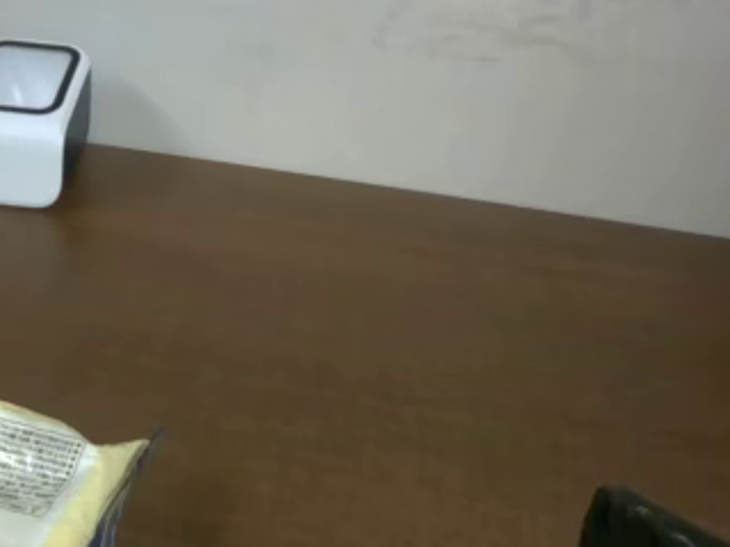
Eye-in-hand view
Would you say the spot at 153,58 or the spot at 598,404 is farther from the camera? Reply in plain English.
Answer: Looking at the spot at 153,58 and the spot at 598,404, the one further back is the spot at 153,58.
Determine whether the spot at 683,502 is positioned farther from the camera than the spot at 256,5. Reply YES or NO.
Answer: NO
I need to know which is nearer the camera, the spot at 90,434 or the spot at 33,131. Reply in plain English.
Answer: In this photo, of the spot at 90,434 and the spot at 33,131, the one closer to the camera is the spot at 90,434.
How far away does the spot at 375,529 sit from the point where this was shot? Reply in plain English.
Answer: In camera coordinates, the spot at 375,529 has a depth of 320 millimeters.
